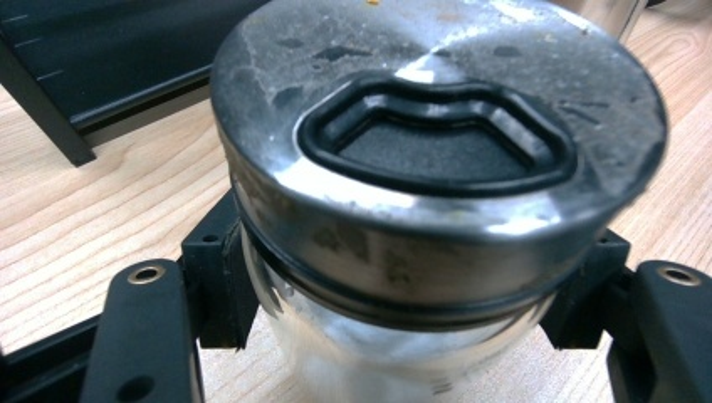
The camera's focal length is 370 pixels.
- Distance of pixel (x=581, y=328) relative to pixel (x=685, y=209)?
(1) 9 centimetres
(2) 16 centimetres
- 2
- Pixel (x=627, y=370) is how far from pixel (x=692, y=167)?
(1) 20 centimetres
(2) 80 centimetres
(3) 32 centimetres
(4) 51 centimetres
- 1
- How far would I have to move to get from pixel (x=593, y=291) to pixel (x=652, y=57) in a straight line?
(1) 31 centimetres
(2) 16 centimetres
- 1
